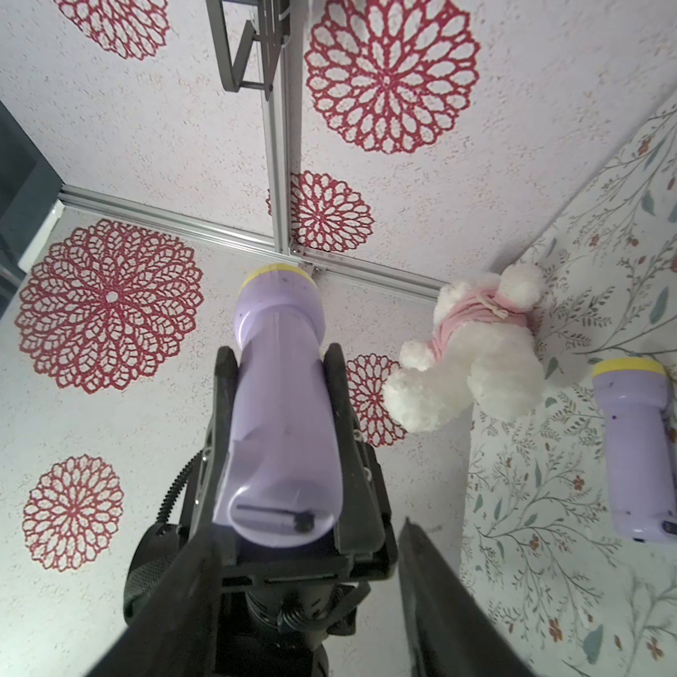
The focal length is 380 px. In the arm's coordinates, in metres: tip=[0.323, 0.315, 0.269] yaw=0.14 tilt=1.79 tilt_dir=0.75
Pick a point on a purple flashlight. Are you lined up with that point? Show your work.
Purple flashlight: pixel (281, 487)
Going straight down, the gripper lands: right of the image
Gap right in the image: about 0.010 m (measured in the arm's xy plane; from this camera angle, the point appears left of the landing spot)
Gap up in the image: about 0.000 m
Image right, in the arm's axes = (cos(yaw), sin(yaw)) = (cos(0.14), sin(0.14)) = (0.990, 0.140)
Image up, in the arm's axes = (-sin(yaw), cos(yaw)) = (-0.140, 0.990)
Move = gap right * image right + gap up * image up = 0.010 * (0.990, 0.140) + 0.000 * (-0.140, 0.990) = (0.010, 0.001) m
New position = tip + move = (0.323, 0.315) + (0.010, 0.001) = (0.333, 0.316) m
Distance to move = sqrt(0.010^2 + 0.001^2) = 0.010 m
Lined up (within 0.02 m)? 0.010 < 0.02, so yes
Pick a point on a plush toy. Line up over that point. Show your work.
Plush toy: pixel (477, 363)
Going straight down, the gripper lands: right of the image
Gap right in the image: about 0.216 m (measured in the arm's xy plane; from this camera angle, the point appears left of the landing spot)
Gap up in the image: about 0.264 m
Image right, in the arm's axes = (cos(yaw), sin(yaw)) = (cos(0.14), sin(0.14)) = (0.990, 0.140)
Image up, in the arm's axes = (-sin(yaw), cos(yaw)) = (-0.140, 0.990)
Move = gap right * image right + gap up * image up = 0.216 * (0.990, 0.140) + 0.264 * (-0.140, 0.990) = (0.177, 0.292) m
New position = tip + move = (0.323, 0.315) + (0.177, 0.292) = (0.500, 0.607) m
Distance to move = sqrt(0.177^2 + 0.292^2) = 0.341 m
Lined up before moving (within 0.02 m)? 0.341 >= 0.02, so no
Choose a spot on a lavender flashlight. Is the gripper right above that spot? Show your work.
Lavender flashlight: pixel (631, 386)
Going straight down, the gripper lands: right of the image
Gap right in the image: about 0.167 m (measured in the arm's xy plane; from this camera angle, the point appears left of the landing spot)
Gap up in the image: about 0.158 m
Image right, in the arm's axes = (cos(yaw), sin(yaw)) = (cos(0.14), sin(0.14)) = (0.990, 0.140)
Image up, in the arm's axes = (-sin(yaw), cos(yaw)) = (-0.140, 0.990)
Move = gap right * image right + gap up * image up = 0.167 * (0.990, 0.140) + 0.158 * (-0.140, 0.990) = (0.143, 0.180) m
New position = tip + move = (0.323, 0.315) + (0.143, 0.180) = (0.466, 0.495) m
Distance to move = sqrt(0.143^2 + 0.180^2) = 0.230 m
Lined up (within 0.02 m)? 0.230 >= 0.02, so no
